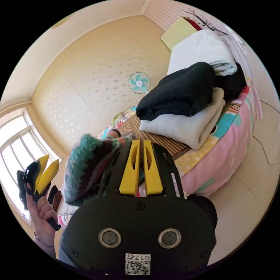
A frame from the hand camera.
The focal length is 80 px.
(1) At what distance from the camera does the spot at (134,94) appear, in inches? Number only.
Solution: 57.4
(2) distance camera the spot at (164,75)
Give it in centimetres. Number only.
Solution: 133.5
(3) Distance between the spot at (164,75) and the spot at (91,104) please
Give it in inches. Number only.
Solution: 63.8
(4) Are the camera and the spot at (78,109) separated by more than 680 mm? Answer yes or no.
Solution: yes
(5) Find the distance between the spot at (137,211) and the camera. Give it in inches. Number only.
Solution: 1.6
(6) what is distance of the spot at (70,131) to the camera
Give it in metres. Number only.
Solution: 1.494
